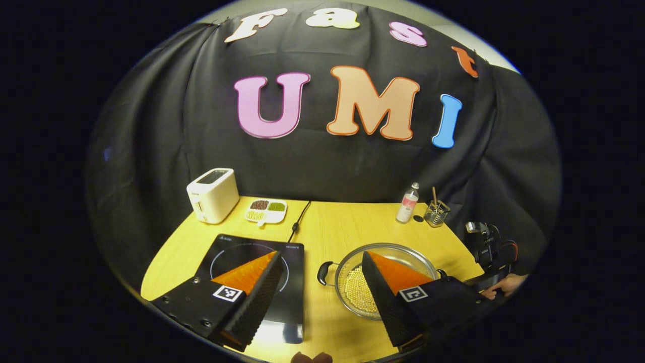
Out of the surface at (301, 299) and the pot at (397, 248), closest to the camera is the surface at (301, 299).
